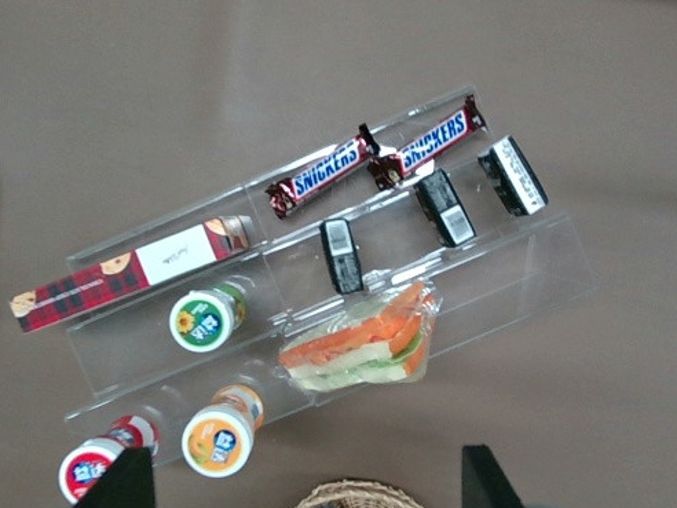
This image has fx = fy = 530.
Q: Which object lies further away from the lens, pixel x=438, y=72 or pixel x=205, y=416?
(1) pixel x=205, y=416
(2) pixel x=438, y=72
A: (2)
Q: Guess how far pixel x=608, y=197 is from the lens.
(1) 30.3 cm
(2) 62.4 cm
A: (2)
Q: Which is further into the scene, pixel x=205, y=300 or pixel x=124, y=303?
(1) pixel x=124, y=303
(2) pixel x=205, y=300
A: (1)
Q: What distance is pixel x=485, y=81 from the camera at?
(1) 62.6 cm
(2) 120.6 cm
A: (1)
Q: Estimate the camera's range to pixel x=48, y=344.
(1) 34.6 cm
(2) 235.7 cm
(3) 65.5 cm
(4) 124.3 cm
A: (3)
